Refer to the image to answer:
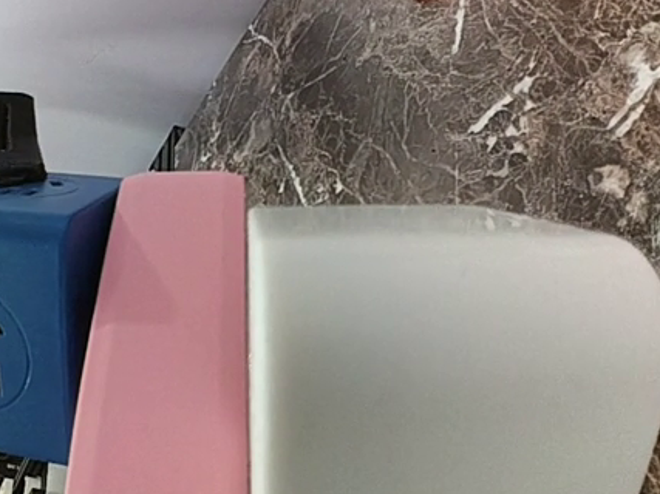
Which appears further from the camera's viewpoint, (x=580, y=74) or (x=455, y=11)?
(x=455, y=11)

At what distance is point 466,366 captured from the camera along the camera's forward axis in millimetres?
49

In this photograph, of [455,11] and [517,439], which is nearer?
[517,439]

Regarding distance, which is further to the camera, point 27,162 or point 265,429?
point 27,162

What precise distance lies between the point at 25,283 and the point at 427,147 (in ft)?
0.67

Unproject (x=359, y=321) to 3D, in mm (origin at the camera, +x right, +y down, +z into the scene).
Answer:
(3, 7, 48)

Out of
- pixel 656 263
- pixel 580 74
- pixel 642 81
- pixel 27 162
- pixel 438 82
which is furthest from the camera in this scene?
pixel 438 82

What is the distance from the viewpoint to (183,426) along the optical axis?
7.8cm

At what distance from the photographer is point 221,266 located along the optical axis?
97 millimetres

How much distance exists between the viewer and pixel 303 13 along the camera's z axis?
450 mm

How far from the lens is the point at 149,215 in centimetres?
10.3

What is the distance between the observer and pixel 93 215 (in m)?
0.10

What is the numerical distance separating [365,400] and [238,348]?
0.04 m

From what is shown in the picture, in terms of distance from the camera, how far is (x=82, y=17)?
56.0 cm

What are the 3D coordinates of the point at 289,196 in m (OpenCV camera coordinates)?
(-0.026, -0.033, 0.351)

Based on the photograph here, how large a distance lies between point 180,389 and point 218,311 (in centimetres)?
1.6

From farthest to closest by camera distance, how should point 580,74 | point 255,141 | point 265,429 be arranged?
point 255,141 → point 580,74 → point 265,429

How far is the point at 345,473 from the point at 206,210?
2.73 inches

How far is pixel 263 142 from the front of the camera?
0.42m

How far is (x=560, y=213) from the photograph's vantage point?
0.591ft

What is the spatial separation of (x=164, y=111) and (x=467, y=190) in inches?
22.63

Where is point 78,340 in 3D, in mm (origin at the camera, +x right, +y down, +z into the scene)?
(-48, 18, 92)

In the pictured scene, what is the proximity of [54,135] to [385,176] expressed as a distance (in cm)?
59.9
